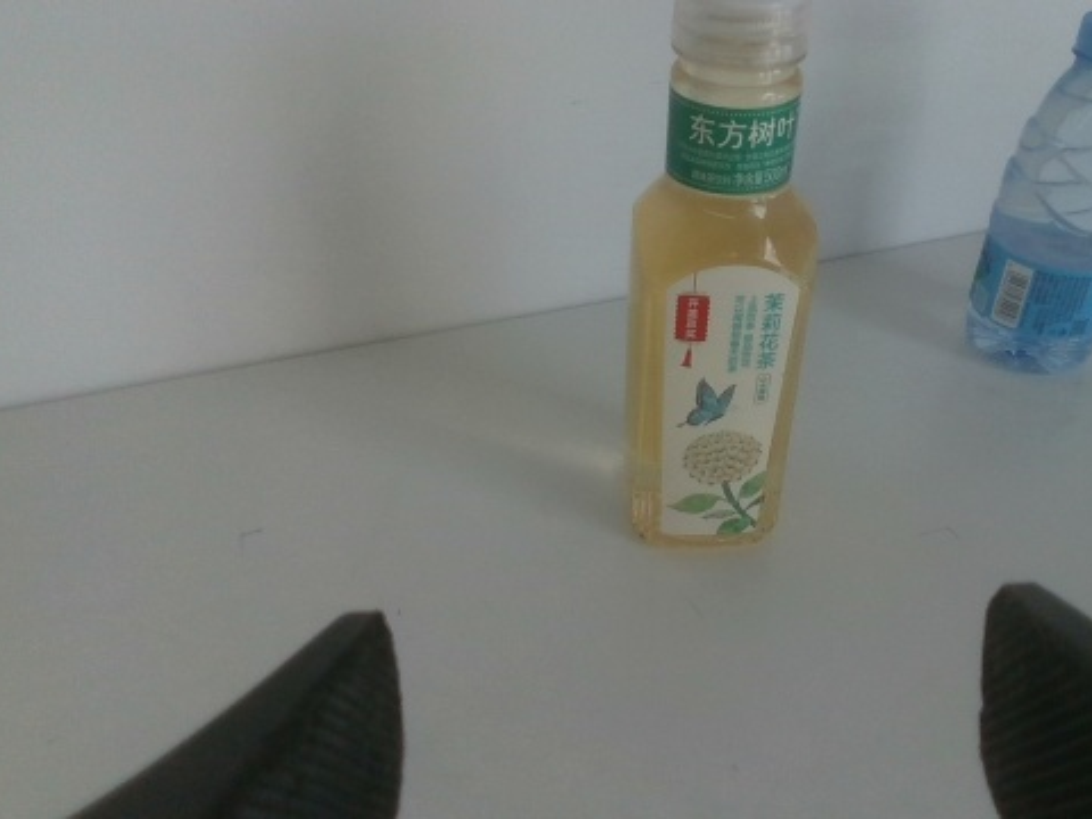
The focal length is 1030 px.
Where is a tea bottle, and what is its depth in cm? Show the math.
Position in the image: (720, 296)
Endpoints: (630, 269), (812, 275)
Apparent span = √((812 − 630)² + (275 − 269)²) = 182 px
True span ≈ 5.8 cm
Depth = focal length × true span ÷ apparent span = 1030 × 5.8 ÷ 182 = 32.8 cm
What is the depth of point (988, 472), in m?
0.45
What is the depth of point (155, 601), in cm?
36.2
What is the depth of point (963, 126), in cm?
57.5
